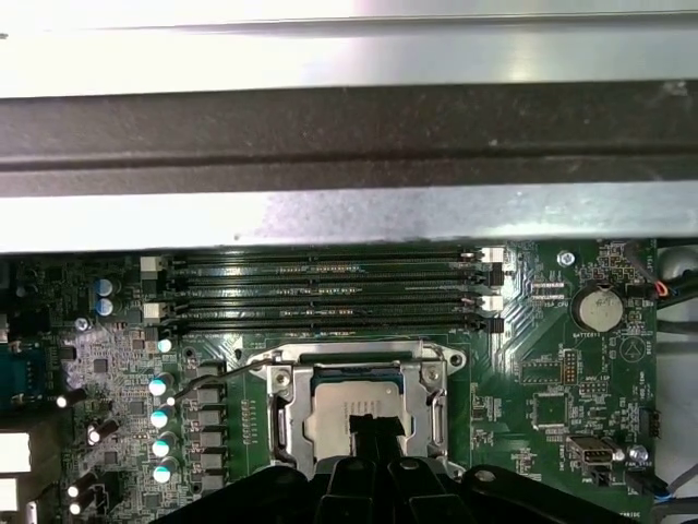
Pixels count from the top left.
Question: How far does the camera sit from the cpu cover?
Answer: about 20.2 cm

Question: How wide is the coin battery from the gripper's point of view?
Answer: about 2.3 cm

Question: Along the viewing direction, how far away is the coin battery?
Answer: about 19.6 cm

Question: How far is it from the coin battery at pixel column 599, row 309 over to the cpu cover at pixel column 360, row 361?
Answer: about 11.2 cm

